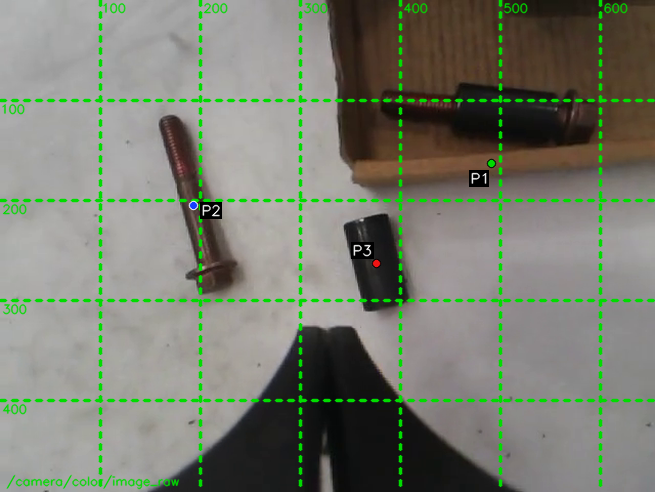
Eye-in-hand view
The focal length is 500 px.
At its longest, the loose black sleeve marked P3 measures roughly 3.4 cm.
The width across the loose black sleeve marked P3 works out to 1.7 cm.
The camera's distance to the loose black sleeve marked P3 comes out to 18.3 cm.
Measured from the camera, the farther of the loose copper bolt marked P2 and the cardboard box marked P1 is the loose copper bolt.
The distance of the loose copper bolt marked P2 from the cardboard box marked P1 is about 11.3 cm.
